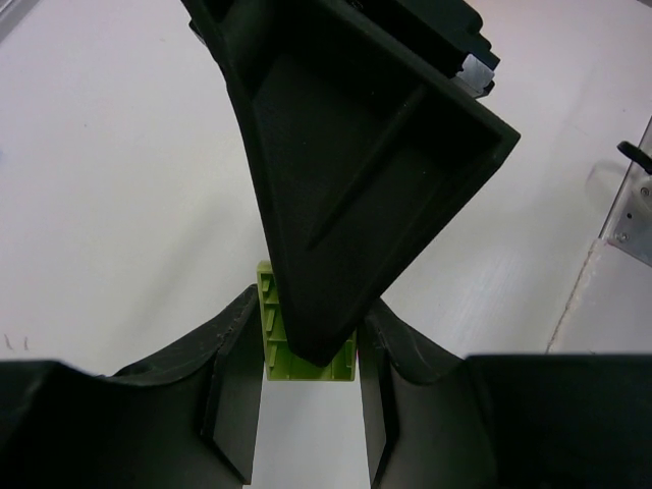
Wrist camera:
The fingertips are 0.27 meters off the table.
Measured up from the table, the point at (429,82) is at 0.34 meters.
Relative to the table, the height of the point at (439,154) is 0.33 meters.
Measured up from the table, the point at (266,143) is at 0.33 meters.
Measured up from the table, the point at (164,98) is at 0.00 meters.
